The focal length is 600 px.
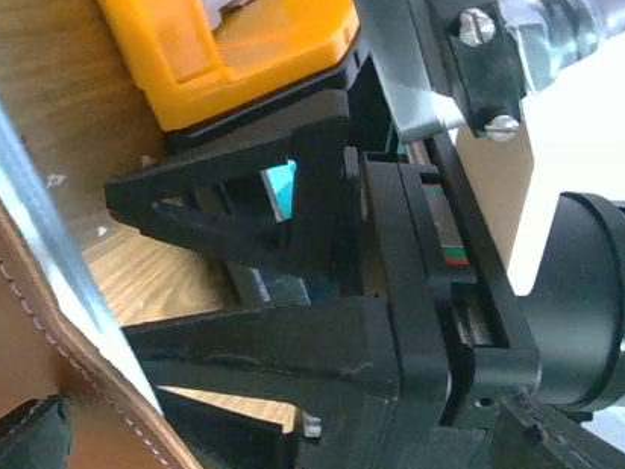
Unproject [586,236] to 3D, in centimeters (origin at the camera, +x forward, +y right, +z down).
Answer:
(15.1, 6.7, 0.0)

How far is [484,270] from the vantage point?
0.422 feet

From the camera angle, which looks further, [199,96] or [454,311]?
[199,96]

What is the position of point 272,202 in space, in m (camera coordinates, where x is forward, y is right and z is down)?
(0.228, -0.016, -0.012)

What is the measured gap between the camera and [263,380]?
11.3 cm

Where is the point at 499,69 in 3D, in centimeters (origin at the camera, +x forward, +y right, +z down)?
(10.1, 3.1, -2.8)

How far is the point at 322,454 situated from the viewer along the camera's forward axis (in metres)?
0.124

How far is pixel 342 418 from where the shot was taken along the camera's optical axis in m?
0.113

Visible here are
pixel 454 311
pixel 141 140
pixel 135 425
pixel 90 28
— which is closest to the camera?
pixel 135 425

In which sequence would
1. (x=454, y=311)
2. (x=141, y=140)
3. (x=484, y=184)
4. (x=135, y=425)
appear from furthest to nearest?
(x=141, y=140)
(x=484, y=184)
(x=454, y=311)
(x=135, y=425)

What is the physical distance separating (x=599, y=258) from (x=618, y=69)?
1.775ft

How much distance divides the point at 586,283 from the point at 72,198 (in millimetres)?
156

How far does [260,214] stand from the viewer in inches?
9.16

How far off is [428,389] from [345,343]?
0.017m

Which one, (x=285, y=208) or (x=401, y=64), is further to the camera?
(x=285, y=208)

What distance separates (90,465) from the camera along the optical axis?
0.349ft

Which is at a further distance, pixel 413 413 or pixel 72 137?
pixel 72 137

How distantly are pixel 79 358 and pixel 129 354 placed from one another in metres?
0.013

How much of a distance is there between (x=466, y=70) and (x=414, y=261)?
0.141 feet

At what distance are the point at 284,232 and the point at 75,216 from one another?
7.1cm

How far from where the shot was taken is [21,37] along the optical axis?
0.179m

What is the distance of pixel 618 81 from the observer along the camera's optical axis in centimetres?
60.9

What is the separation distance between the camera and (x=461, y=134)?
159mm
